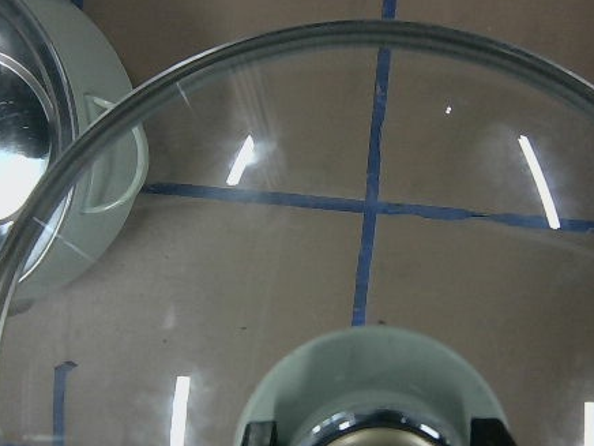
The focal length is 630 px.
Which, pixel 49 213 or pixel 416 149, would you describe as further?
pixel 416 149

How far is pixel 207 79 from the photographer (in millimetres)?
201

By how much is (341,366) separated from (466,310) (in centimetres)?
36.7

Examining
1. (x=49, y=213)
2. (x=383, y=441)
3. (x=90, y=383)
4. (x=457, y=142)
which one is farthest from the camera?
(x=90, y=383)

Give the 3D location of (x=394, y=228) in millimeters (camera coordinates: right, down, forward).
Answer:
(78, 4, 502)

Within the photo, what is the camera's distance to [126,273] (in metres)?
0.529

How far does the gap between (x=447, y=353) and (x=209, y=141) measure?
0.312m

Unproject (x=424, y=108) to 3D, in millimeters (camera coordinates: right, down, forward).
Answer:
(97, -87, 480)

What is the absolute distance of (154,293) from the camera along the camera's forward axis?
54.3 cm

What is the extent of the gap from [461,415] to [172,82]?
5.03 inches

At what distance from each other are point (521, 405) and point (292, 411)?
41.3 centimetres

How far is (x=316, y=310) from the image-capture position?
512 mm

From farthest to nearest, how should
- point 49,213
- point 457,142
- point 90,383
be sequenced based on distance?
point 90,383 → point 457,142 → point 49,213

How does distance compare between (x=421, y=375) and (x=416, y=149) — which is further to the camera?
(x=416, y=149)

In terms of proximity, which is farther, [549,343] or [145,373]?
[145,373]

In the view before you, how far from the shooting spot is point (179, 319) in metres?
0.549

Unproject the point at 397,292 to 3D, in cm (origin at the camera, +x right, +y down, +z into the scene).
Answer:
(8.1, 5.6, 50.7)

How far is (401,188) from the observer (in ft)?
1.632

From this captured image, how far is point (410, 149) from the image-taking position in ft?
1.606

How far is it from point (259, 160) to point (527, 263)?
0.772 ft

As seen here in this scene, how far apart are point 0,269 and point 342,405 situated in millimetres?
119

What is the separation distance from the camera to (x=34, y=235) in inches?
7.92

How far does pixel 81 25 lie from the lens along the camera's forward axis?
0.418 metres
